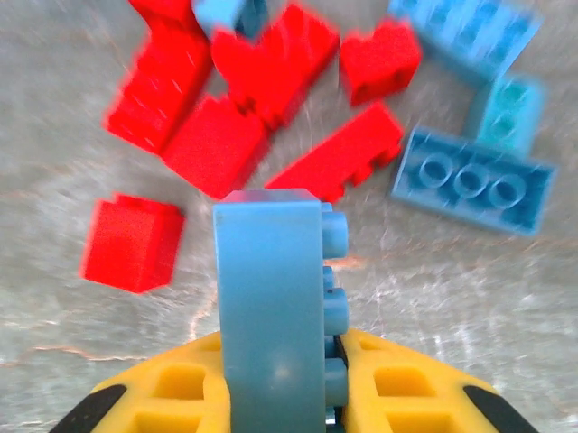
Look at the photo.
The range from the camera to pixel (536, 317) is 6.8 in.
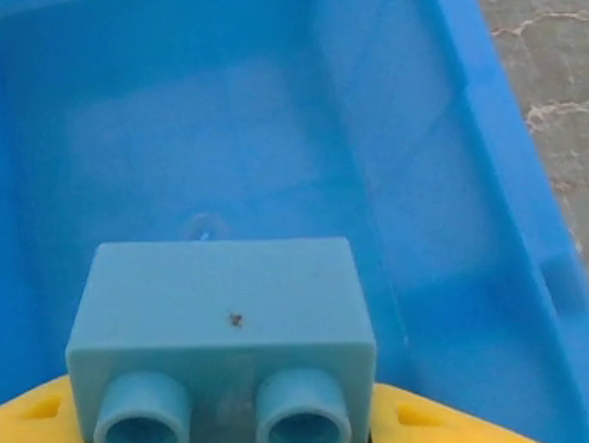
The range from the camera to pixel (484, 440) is 3.0 in.
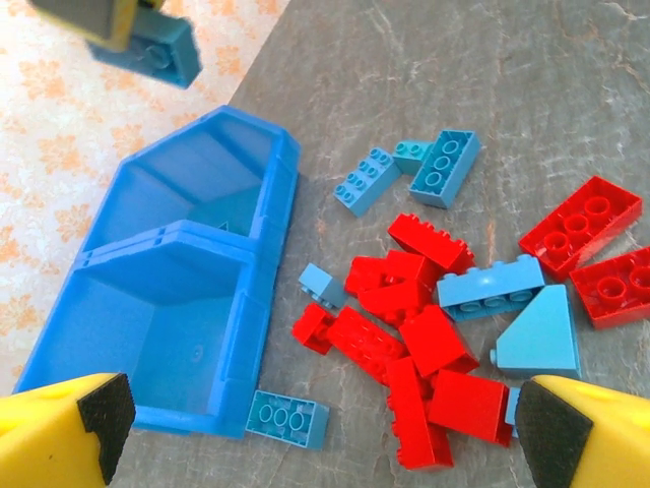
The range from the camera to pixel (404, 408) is 9.7 in.
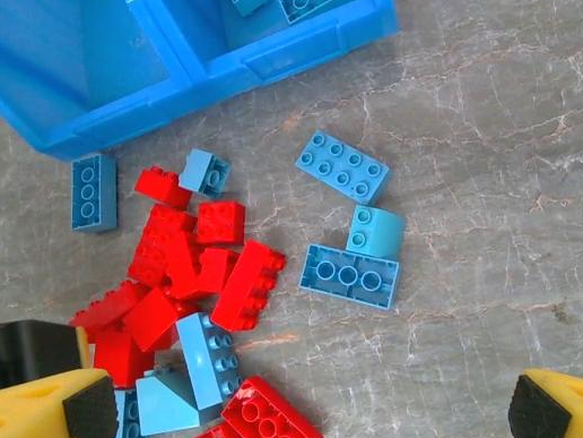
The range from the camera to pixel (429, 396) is 11.2 in.
